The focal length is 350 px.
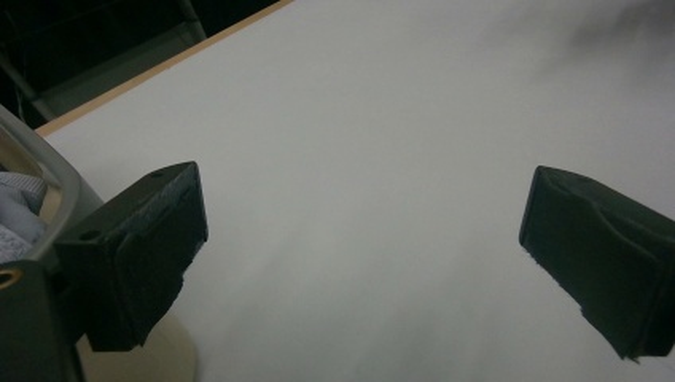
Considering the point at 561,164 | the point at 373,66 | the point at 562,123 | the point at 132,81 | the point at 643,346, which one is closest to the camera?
the point at 643,346

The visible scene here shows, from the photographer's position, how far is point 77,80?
4.600 ft

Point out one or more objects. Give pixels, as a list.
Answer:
- cloth [19,222]

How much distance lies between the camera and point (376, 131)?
24.0cm

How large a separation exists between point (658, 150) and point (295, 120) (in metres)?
0.22

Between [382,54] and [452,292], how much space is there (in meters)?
0.26

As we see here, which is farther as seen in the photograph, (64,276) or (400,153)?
(400,153)

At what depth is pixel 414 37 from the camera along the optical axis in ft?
1.14

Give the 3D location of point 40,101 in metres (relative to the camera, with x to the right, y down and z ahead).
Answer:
(-1.132, -0.345, 1.306)

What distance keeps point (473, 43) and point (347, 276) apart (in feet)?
0.85

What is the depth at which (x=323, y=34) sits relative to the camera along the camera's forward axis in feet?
1.33

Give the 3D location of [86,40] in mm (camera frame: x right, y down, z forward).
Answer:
(-1023, -616, 1397)

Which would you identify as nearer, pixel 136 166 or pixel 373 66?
pixel 136 166

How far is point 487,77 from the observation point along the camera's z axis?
0.27 m

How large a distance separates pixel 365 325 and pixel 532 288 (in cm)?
6.9

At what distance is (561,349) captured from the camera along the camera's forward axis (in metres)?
0.12

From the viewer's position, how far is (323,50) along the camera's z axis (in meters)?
0.37

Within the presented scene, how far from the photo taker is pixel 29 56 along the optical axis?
127.0 cm
